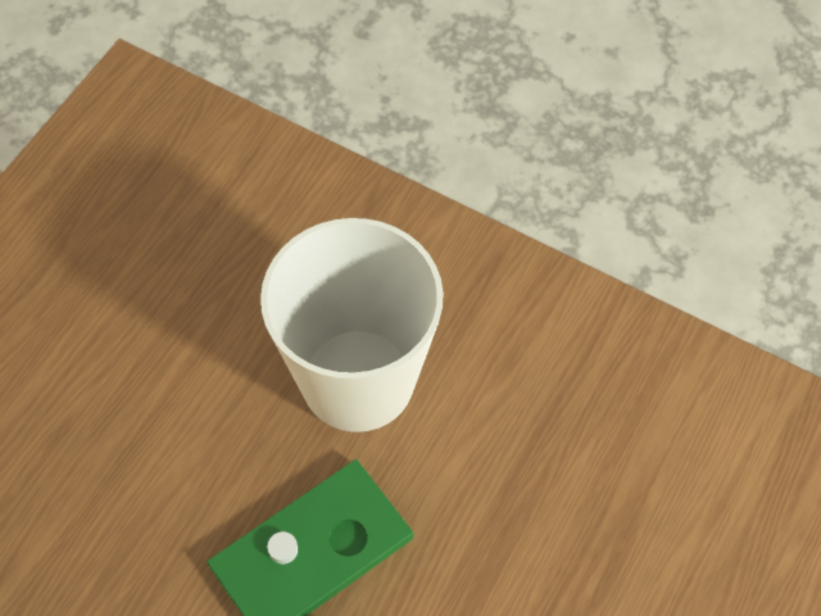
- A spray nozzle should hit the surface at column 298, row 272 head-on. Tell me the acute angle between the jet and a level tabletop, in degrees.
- 8 deg
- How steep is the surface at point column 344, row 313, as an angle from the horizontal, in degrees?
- 82 deg
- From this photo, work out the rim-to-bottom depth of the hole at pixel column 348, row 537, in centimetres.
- 0.5 cm
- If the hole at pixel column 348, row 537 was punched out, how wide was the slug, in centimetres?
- 2.0 cm
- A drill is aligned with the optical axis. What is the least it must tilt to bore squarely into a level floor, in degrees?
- 28 deg
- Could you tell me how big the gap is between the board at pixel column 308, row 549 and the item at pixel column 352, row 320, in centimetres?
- 1.8 cm
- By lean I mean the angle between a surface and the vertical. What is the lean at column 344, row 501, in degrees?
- 90 deg
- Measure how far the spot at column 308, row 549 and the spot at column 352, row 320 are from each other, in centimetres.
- 13.5 cm
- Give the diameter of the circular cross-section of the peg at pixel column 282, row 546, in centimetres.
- 1.5 cm
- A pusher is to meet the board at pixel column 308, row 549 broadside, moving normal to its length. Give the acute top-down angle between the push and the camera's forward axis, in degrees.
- 37 deg
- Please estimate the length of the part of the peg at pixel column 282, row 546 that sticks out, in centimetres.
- 0.6 cm
